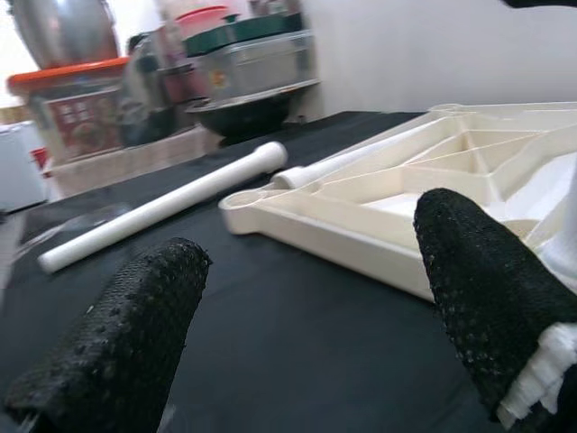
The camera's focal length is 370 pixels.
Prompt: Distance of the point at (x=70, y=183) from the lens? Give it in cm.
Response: 114.5 centimeters

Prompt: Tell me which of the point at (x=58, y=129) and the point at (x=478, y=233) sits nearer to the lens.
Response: the point at (x=478, y=233)

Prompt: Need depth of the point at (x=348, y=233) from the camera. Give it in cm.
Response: 31.1 centimeters

